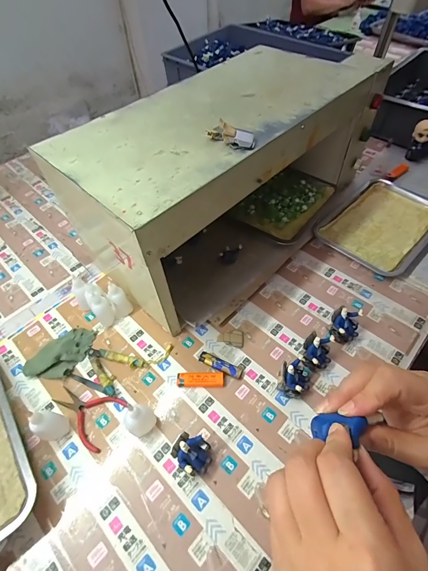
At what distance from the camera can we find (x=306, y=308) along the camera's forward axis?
23.77 inches

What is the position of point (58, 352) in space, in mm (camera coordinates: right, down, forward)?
(-274, 119, 537)

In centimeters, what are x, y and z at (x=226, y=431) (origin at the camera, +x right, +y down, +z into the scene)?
(2.0, 22.8, 47.4)

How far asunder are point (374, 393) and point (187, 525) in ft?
1.167

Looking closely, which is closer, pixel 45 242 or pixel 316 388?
pixel 316 388

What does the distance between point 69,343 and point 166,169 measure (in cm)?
35.1

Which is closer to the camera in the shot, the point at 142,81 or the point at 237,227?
the point at 237,227

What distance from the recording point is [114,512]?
1.378 feet

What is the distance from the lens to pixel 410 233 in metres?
0.705

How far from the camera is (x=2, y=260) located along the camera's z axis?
717 mm

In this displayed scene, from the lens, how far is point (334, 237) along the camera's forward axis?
715 mm

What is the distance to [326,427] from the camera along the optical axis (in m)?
0.200

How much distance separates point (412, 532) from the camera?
6.09 inches

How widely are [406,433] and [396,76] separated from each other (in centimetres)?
121.7

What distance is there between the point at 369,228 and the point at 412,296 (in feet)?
0.673

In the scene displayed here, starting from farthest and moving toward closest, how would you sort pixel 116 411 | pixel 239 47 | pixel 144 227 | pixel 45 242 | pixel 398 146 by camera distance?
pixel 239 47
pixel 398 146
pixel 45 242
pixel 116 411
pixel 144 227

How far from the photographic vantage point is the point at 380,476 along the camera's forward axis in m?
0.174

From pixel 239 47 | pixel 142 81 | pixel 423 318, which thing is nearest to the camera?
pixel 423 318

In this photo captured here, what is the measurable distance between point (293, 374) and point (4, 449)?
44.7 cm

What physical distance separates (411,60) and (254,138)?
37.68 inches

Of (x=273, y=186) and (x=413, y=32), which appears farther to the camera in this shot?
(x=413, y=32)

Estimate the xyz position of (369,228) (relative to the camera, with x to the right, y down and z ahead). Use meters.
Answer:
(0.375, -0.138, 0.731)

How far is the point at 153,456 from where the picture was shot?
458 mm
